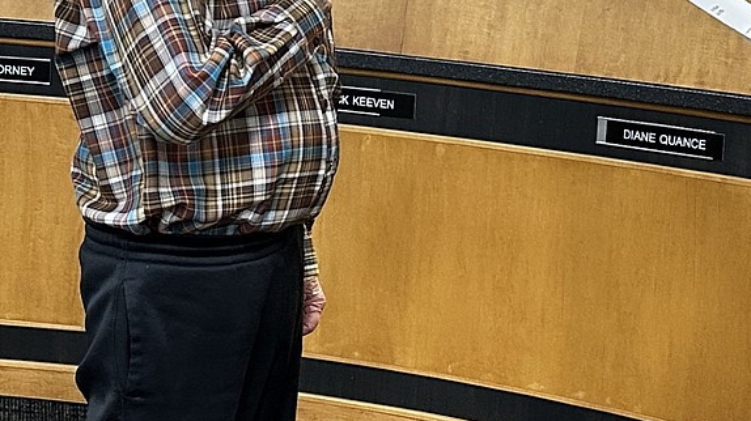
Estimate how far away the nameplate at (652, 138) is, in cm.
256.4
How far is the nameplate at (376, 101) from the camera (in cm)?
274.8
